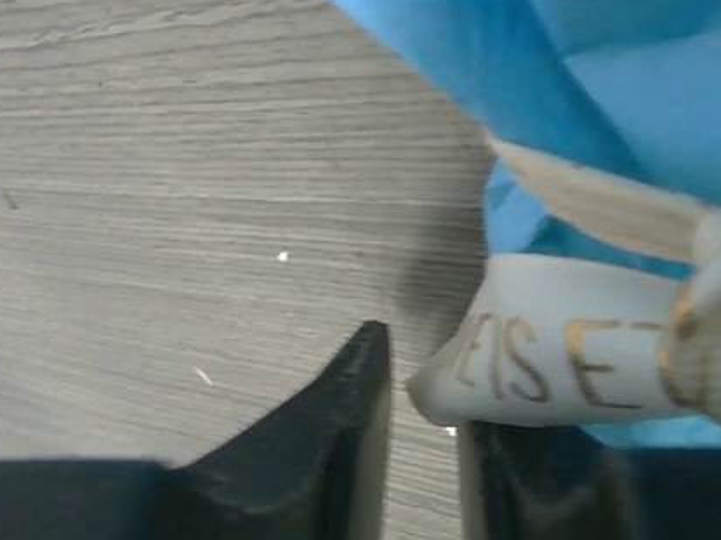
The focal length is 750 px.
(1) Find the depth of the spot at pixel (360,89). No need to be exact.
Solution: about 12 cm
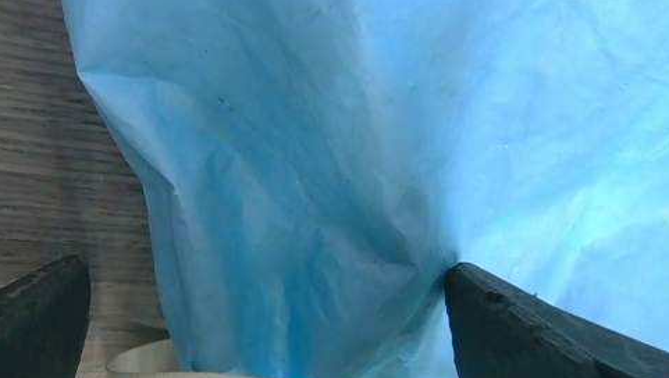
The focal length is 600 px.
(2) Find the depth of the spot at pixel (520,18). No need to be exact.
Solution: about 11 cm
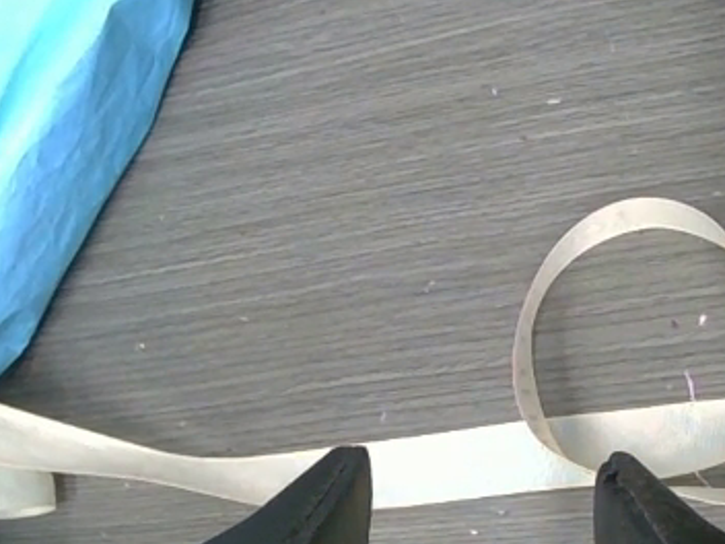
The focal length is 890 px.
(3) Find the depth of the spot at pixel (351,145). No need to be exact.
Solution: about 33 cm
